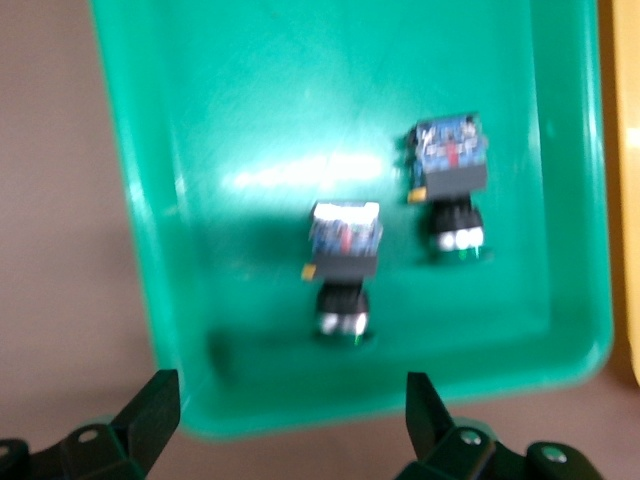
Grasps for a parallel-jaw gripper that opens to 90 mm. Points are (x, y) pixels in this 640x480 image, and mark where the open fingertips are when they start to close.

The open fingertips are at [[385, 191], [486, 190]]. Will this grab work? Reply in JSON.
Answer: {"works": true}

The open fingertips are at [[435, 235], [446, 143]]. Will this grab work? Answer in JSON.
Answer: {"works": false, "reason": "too_narrow"}

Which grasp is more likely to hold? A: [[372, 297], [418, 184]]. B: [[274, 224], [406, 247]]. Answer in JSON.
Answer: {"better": "B", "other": "slips"}

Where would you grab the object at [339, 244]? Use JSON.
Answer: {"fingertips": [[290, 236], [389, 243]]}

